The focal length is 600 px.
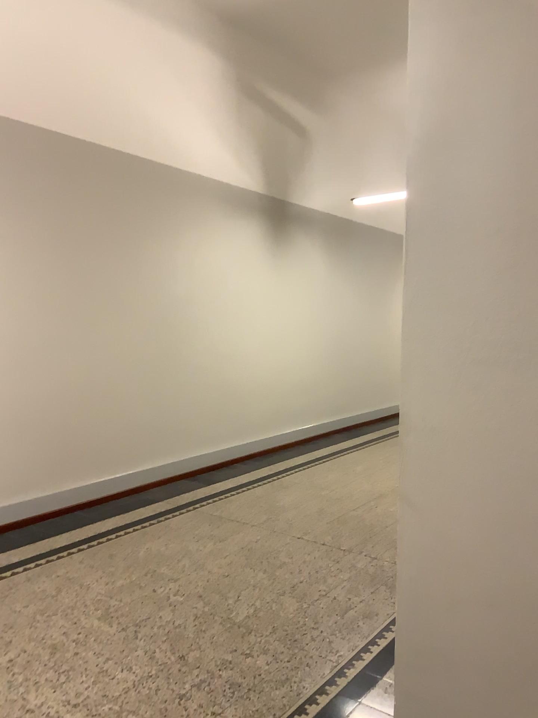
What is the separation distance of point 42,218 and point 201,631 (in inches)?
126

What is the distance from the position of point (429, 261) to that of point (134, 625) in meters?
2.43

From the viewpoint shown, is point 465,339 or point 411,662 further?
point 411,662

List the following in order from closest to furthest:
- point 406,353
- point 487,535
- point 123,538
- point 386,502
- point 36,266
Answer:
point 487,535 < point 406,353 < point 123,538 < point 36,266 < point 386,502

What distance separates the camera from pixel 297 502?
4996mm

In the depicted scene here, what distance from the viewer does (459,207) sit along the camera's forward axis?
1.44 metres

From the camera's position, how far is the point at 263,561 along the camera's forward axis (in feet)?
12.5

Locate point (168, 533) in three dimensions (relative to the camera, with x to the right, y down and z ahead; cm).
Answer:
(-71, 129, 426)

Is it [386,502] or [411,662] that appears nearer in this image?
[411,662]

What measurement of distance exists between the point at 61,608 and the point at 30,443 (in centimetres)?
168

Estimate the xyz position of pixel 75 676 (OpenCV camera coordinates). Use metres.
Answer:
(-0.83, 1.39, 2.57)

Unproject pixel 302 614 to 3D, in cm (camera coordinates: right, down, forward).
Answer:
(18, 137, 312)

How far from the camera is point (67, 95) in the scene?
4.71 metres

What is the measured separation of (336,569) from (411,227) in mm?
2719

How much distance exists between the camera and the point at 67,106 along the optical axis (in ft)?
15.5

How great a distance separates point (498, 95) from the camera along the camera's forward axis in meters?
1.37

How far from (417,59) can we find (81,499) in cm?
432

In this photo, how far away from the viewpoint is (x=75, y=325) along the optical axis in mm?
4852

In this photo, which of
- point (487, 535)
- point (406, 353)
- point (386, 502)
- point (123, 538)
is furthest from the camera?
point (386, 502)

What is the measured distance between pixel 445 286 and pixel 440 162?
30 centimetres

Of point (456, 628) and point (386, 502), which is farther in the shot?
point (386, 502)

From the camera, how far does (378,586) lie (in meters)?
3.47

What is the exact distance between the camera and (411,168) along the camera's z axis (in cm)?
153
